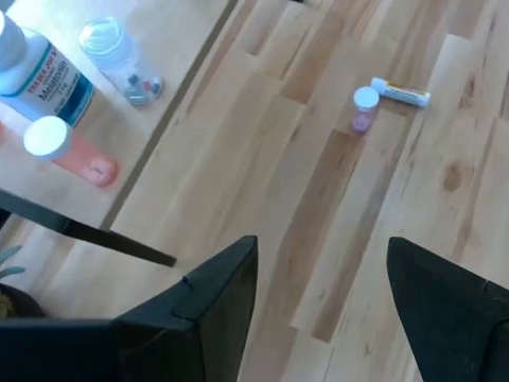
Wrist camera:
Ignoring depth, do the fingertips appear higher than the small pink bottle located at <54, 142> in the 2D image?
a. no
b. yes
a. no
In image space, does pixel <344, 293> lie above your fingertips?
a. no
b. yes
a. no
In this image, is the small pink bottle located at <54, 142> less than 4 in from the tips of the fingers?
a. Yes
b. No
b. No
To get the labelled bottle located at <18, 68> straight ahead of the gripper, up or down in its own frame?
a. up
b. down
a. up
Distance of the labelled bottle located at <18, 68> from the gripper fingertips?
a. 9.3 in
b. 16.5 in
a. 9.3 in
